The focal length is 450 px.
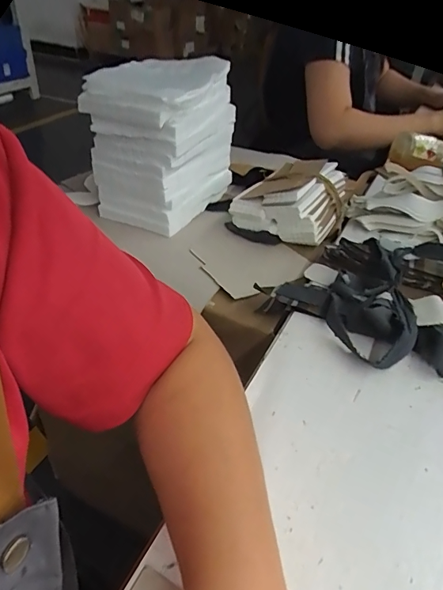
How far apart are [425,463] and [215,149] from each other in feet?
1.572

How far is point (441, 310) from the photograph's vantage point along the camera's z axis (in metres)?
0.439

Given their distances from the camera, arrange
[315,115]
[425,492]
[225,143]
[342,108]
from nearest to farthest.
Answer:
[425,492]
[225,143]
[342,108]
[315,115]

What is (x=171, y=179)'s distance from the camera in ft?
1.905

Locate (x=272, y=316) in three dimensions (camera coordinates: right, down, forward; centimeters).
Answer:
(5.6, 2.4, 48.6)

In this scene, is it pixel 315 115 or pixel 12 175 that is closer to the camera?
pixel 12 175

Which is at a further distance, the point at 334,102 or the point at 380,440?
the point at 334,102

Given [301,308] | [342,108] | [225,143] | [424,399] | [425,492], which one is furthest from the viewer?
[342,108]

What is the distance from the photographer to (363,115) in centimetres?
88.6

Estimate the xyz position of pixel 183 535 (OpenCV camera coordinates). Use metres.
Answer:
(-0.019, 0.125, 0.231)

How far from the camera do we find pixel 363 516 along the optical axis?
309 millimetres

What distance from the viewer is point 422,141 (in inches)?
28.09

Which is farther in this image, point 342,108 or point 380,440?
point 342,108

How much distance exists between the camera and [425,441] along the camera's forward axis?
0.356 m

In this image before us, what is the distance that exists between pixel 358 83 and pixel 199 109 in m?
0.645

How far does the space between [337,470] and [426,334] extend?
0.171m

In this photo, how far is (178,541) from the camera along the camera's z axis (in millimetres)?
240

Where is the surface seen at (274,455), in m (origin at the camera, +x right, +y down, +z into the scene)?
(0.041, 0.123, 0.340)

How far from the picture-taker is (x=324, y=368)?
416 mm

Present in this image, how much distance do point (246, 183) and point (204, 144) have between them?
0.426 feet

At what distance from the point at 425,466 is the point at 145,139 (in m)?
0.469

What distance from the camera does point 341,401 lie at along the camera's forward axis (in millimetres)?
384

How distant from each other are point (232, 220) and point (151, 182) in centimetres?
12.5
